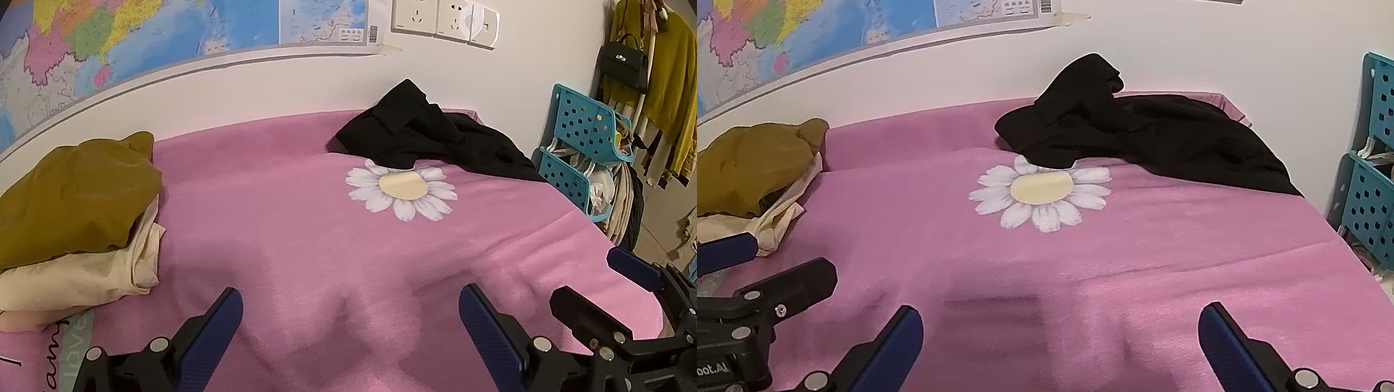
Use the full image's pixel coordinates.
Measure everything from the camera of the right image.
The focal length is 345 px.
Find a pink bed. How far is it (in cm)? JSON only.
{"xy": [1169, 254], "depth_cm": 23.4}
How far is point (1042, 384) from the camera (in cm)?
16.9
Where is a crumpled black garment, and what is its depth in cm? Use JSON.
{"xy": [1135, 128], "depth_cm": 32.7}
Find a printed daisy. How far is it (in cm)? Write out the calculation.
Position in the image: (1043, 195)
Edges: (984, 187), (1106, 205)
Apparent size = √((1106 - 984)² + (205 - 187)²) = 123 px
Real size ≈ 11.3 cm
Depth = focal length · real size / apparent size = 345 · 11.3 / 123 = 31.7 cm
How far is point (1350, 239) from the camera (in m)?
0.528
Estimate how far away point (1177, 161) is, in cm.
31.5
